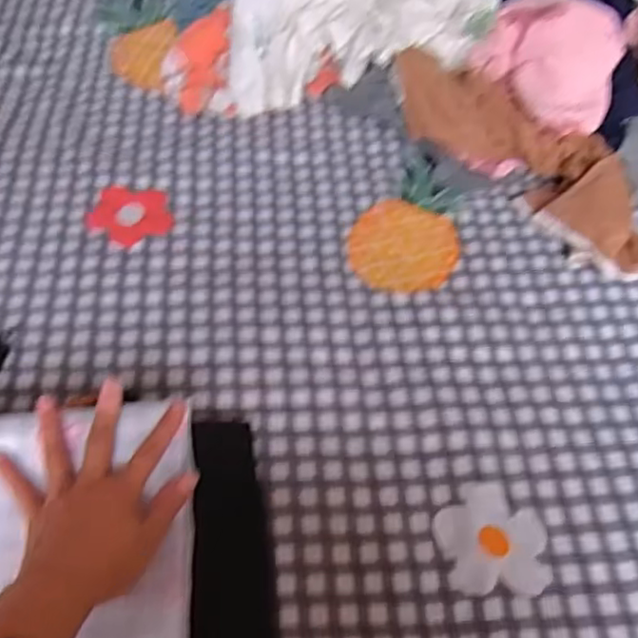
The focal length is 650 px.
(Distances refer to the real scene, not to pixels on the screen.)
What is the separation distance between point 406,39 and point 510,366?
0.410 m

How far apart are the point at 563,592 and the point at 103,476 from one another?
360mm

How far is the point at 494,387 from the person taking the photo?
60.0cm

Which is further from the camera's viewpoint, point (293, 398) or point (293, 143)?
point (293, 143)

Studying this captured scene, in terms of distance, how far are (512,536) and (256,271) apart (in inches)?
13.98

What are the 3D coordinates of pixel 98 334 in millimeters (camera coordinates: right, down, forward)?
(-211, 16, 633)

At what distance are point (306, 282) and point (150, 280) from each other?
0.519 ft

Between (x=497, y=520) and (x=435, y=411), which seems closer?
(x=497, y=520)

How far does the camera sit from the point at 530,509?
530 mm

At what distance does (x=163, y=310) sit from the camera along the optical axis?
648 millimetres

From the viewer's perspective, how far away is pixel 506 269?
694mm

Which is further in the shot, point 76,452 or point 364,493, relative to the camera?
point 364,493

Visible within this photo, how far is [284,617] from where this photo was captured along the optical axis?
480mm

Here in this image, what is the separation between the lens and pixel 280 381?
0.601 metres

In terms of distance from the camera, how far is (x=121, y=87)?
33.82 inches

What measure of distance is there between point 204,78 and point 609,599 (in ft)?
2.374

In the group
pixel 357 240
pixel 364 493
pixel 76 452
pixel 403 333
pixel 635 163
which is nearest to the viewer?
pixel 76 452

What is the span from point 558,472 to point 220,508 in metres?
0.288

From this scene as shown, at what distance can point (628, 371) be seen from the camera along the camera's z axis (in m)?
0.618

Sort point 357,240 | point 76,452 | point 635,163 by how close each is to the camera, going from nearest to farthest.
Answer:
point 76,452 → point 357,240 → point 635,163

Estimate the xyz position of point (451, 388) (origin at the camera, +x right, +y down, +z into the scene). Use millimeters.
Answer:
(122, 65, 595)

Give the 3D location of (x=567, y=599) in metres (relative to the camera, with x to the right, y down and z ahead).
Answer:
(0.193, 0.218, 0.488)

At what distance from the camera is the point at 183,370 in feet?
1.990
